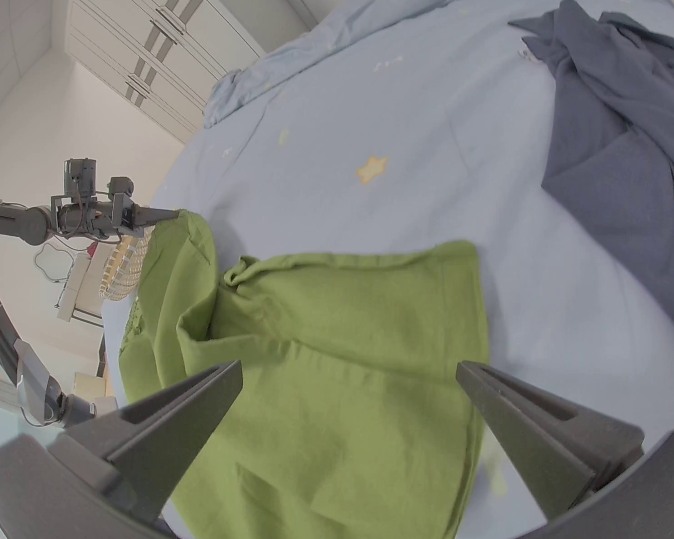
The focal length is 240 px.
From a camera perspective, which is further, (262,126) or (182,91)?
(182,91)

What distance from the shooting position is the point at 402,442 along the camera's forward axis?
0.106 metres

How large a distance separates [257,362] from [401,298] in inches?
4.58

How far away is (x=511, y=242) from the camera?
0.120 m

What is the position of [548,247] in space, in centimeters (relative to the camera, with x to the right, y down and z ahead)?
(12.2, -1.0, 10.6)

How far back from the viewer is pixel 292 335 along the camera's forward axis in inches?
6.67

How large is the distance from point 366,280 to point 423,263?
38 millimetres

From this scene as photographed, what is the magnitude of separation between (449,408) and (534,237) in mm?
107

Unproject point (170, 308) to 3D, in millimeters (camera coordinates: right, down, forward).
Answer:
(-176, 43, 220)

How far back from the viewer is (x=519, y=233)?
0.389ft

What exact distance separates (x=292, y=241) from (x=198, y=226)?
0.516 ft

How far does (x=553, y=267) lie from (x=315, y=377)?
15.8 centimetres

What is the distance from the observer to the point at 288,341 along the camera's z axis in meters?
0.169

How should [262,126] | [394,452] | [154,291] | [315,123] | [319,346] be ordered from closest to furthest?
1. [394,452]
2. [319,346]
3. [154,291]
4. [315,123]
5. [262,126]

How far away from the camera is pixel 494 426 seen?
62 millimetres

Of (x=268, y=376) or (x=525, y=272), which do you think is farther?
(x=268, y=376)

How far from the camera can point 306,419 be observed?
5.42 inches

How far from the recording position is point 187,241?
0.925 ft

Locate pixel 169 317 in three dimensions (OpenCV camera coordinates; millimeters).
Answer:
(-173, 52, 213)

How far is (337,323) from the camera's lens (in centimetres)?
14.6

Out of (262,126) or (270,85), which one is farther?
(270,85)

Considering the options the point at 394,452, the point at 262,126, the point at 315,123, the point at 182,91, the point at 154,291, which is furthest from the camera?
the point at 182,91

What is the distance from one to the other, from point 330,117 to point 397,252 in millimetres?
245
